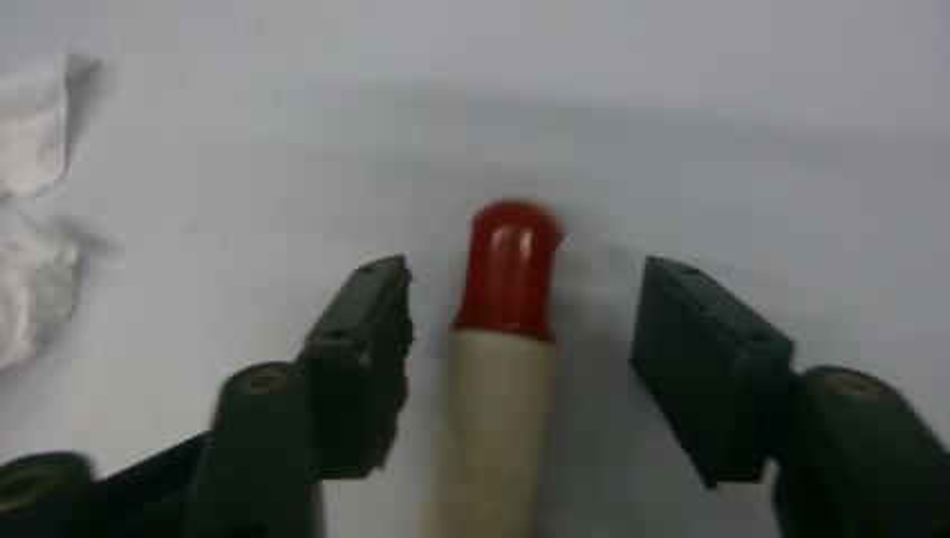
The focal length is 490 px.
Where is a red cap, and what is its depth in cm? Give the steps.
Pixel: (516, 229)
Opposite edges: (504, 330), (522, 202)
Apparent span = √((522 - 504)² + (330 - 202)²) = 129 px
True span ≈ 2.7 cm
Depth = focal length × true span / apparent span = 490 × 2.7 / 129 = 10.3 cm
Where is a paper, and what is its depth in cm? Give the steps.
Pixel: (36, 252)
Opposite edges: (39, 227), (39, 346)
Apparent span = 346 - 227 = 119 px
True span ≈ 3.4 cm
Depth = focal length × true span / apparent span = 490 × 3.4 / 119 = 14.0 cm
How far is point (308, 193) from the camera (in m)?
0.134
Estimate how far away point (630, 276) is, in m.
0.117
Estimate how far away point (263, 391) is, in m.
0.063
